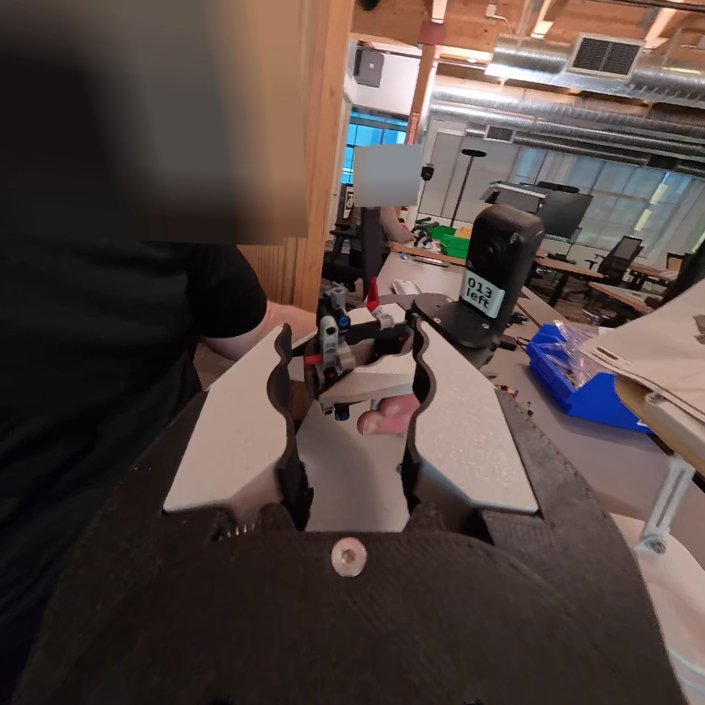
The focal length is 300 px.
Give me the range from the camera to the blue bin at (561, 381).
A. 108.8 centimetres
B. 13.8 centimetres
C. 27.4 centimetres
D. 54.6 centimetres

D

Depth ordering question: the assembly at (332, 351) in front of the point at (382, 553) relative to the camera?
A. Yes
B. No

B

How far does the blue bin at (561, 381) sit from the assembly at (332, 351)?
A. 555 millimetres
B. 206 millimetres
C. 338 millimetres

A

